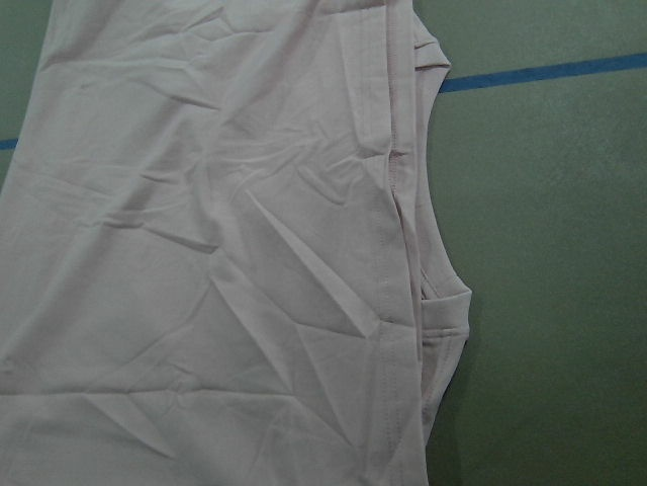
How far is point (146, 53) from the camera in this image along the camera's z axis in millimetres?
391

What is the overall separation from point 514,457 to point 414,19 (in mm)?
282

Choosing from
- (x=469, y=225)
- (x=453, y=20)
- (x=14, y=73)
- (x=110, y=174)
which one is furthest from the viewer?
(x=14, y=73)

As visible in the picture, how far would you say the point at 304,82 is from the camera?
33.7 cm

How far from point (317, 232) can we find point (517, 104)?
145mm

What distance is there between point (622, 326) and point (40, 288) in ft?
1.207

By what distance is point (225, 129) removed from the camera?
34.0cm

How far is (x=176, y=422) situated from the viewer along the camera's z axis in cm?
27.5

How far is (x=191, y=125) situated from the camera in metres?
0.351

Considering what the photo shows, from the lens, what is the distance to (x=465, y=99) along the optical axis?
0.296 metres

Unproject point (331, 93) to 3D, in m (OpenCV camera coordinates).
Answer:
(0.004, -0.103, 0.326)

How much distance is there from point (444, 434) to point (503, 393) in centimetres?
3.7

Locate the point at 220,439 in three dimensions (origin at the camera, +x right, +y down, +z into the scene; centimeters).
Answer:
(-5.9, 11.2, 26.5)

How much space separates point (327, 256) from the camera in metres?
0.285

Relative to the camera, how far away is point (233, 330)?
28.6cm

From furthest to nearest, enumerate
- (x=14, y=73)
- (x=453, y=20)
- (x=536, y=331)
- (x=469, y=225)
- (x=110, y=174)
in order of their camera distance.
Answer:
(x=14, y=73), (x=110, y=174), (x=453, y=20), (x=469, y=225), (x=536, y=331)

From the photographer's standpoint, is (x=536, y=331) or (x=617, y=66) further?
(x=617, y=66)

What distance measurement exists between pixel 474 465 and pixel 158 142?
29.9 cm

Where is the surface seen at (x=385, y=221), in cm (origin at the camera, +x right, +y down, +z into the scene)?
(3.7, -1.2, 28.2)

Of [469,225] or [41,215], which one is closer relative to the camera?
[469,225]

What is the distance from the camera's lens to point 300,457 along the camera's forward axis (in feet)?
0.820

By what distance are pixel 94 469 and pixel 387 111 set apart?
0.287m

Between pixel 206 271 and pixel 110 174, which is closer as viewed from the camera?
pixel 206 271
